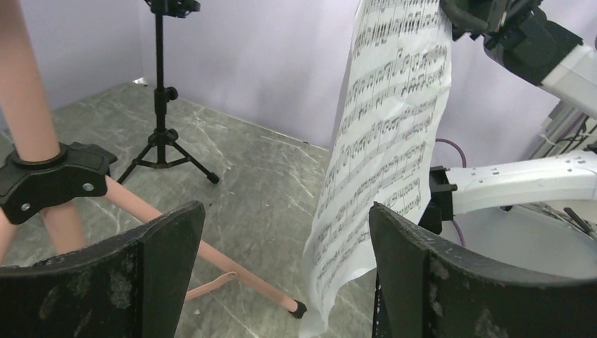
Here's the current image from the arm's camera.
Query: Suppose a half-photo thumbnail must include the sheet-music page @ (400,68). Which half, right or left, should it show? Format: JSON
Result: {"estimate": "right"}
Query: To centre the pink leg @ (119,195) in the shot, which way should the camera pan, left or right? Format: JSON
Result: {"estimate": "left"}
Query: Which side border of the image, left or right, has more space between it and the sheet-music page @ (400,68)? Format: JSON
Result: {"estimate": "left"}
